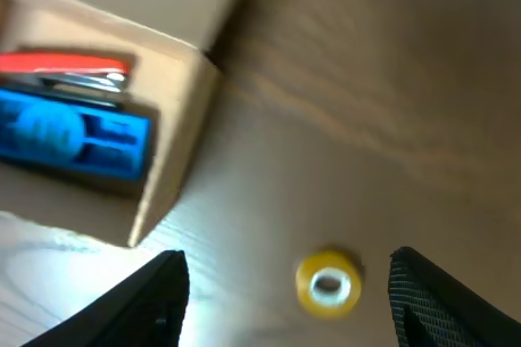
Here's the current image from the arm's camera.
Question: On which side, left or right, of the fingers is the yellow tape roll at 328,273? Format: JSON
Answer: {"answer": "right"}

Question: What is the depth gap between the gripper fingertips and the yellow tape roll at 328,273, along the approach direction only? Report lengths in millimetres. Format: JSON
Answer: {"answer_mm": 182}

